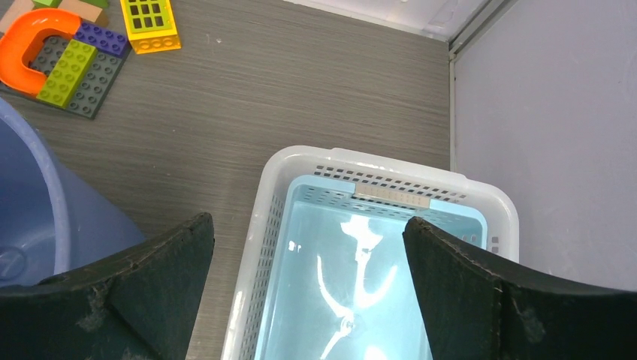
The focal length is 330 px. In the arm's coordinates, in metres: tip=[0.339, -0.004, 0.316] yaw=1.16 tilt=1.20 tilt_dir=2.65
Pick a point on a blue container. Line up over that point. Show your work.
Blue container: at (64, 228)
Where the gripper would land: (274, 257)
Offset right in the image ≈ -0.113 m
Offset up in the image ≈ -0.001 m
Image right, in the arm's axes = (cos(yaw), sin(yaw)) = (cos(1.16), sin(1.16)) = (0.399, 0.917)
Image up, in the arm's axes = (-sin(yaw), cos(yaw)) = (-0.917, 0.399)
Move = offset right × image right + offset up × image up = -0.113 × (0.399, 0.917) + (-0.001) × (-0.917, 0.399) = (-0.044, -0.104) m
New position = tip + move = (0.339, -0.004) + (-0.044, -0.104) = (0.295, -0.108) m
Length of the move = √((-0.044)² + (-0.104)²) = 0.113 m
Already lined up (within 0.02 m)? 0.113 ≥ 0.02, so no
